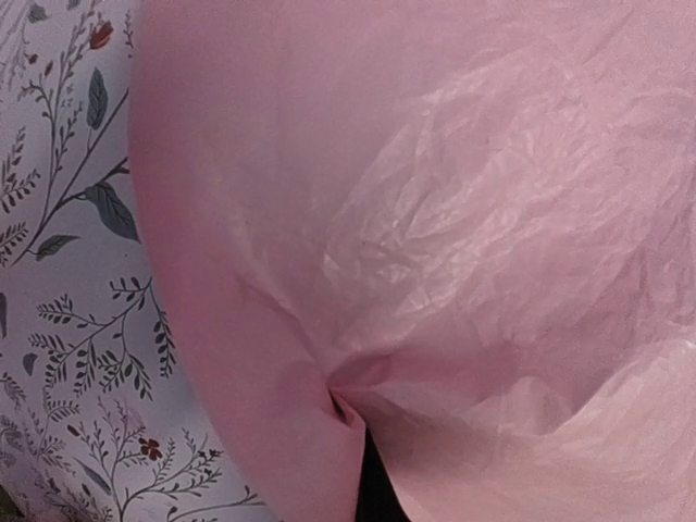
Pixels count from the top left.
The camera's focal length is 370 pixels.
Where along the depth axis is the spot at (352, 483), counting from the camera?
The z-distance from the camera to the spot at (352, 483) is 6.7 cm.
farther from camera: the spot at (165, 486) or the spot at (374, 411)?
Of the spot at (165, 486) and the spot at (374, 411), the one farther from the camera is the spot at (165, 486).
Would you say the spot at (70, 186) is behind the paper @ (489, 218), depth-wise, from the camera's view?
Yep.
